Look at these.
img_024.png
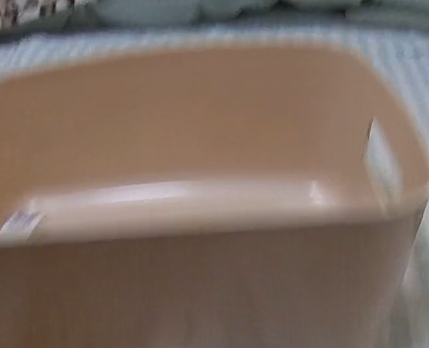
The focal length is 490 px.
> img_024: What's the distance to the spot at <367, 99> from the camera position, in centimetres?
about 30.1 cm
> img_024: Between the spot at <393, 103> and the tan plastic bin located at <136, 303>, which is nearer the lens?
the tan plastic bin located at <136, 303>
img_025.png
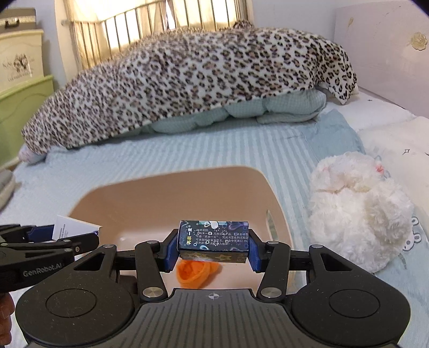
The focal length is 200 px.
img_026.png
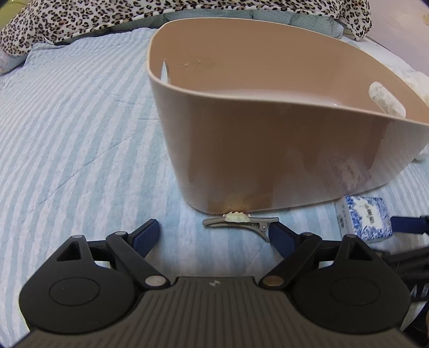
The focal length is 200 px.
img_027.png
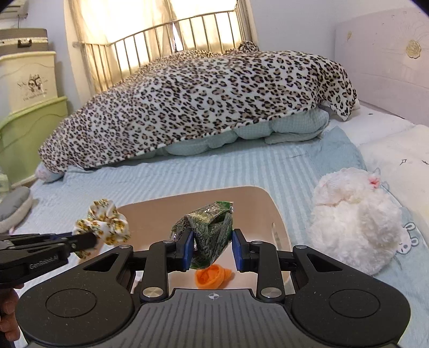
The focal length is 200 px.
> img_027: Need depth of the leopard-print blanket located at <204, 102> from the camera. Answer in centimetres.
about 65.7 cm
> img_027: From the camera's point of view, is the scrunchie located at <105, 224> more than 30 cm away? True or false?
false
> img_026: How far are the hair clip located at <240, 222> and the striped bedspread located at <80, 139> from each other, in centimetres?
about 20.2 cm
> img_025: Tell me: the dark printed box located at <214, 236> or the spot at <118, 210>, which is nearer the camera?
the dark printed box located at <214, 236>
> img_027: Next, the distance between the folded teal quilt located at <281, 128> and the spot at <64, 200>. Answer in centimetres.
about 91.0 cm
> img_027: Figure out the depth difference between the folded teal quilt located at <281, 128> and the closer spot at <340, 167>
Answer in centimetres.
about 20.2 cm
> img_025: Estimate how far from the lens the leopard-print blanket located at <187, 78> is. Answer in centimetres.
about 57.8 cm
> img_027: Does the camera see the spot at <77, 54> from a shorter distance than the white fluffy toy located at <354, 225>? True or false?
false
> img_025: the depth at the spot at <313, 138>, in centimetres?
about 56.5 cm
